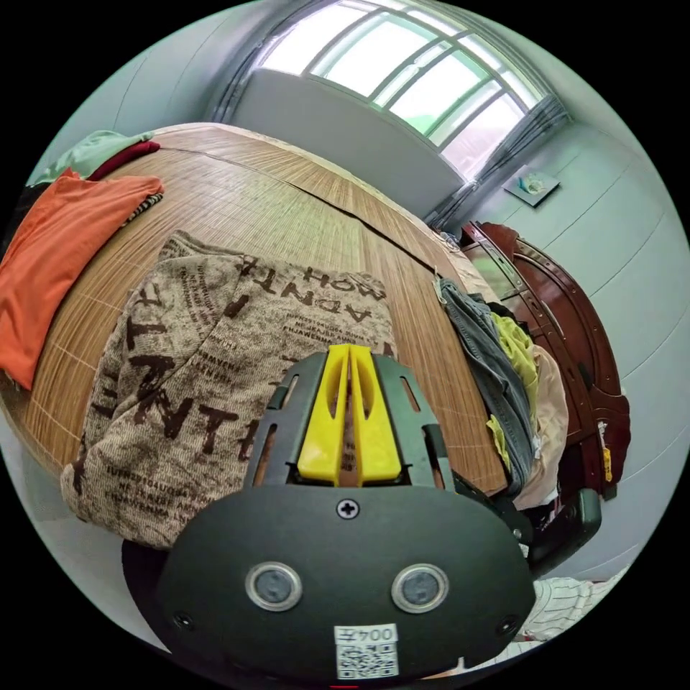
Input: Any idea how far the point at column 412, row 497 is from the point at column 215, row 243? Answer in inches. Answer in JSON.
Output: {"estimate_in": 16.7}
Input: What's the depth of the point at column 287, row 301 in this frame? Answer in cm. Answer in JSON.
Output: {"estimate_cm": 26.6}
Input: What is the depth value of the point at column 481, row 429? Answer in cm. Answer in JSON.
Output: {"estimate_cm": 46.1}
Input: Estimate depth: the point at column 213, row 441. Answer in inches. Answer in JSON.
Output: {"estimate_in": 5.7}
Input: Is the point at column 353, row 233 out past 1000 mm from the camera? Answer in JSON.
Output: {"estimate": false}
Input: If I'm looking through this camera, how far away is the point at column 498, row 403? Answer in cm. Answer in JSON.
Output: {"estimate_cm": 49.2}
